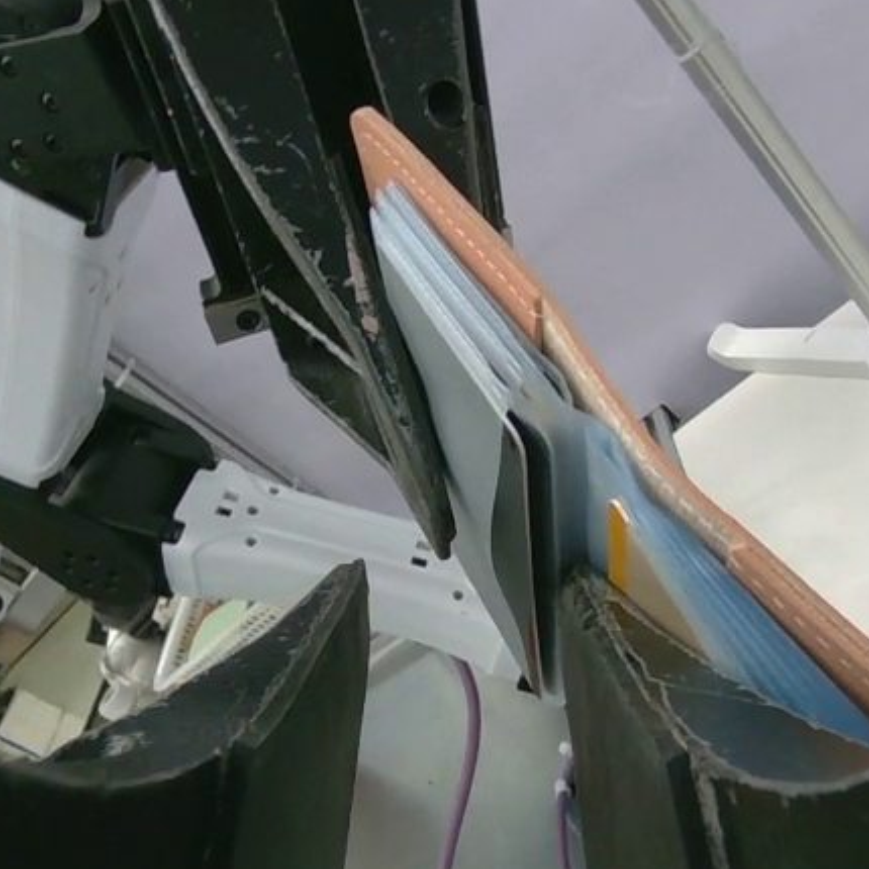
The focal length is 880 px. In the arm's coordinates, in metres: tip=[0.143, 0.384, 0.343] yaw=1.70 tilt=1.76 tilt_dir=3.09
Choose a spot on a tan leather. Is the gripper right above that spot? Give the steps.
Tan leather: pixel (449, 213)
Where the gripper would land: (494, 602)
Offset right in the picture ≈ 0.037 m (as if seen from straight overhead; perspective puts the point's pixel left of the landing spot)
Offset up in the picture ≈ 0.023 m
Picture right, in the arm's axes = (cos(yaw), sin(yaw)) = (cos(1.70), sin(1.70)) = (-0.129, 0.992)
Picture up, in the arm's axes = (-sin(yaw), cos(yaw)) = (-0.992, -0.129)
Move = offset right × picture right + offset up × picture up = 0.037 × (-0.129, 0.992) + 0.023 × (-0.992, -0.129) = (-0.028, 0.034) m
Goal = tip + move = (0.143, 0.384) + (-0.028, 0.034) = (0.115, 0.418) m
Length of the move = √((-0.028)² + 0.034²) = 0.044 m
Lined up (within 0.02 m)? 0.044 ≥ 0.02, so no
